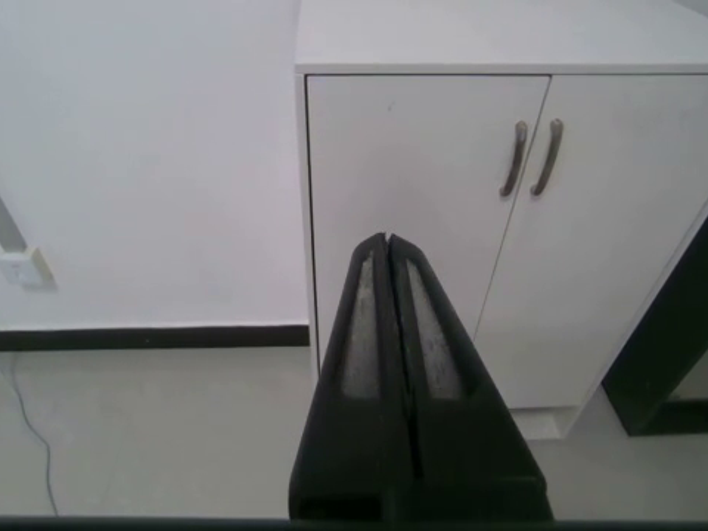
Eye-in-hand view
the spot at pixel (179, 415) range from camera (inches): 40
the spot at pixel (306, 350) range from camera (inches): 45
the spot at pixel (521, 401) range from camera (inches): 35
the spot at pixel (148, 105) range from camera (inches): 30
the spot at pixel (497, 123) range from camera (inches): 20
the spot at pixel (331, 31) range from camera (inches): 20
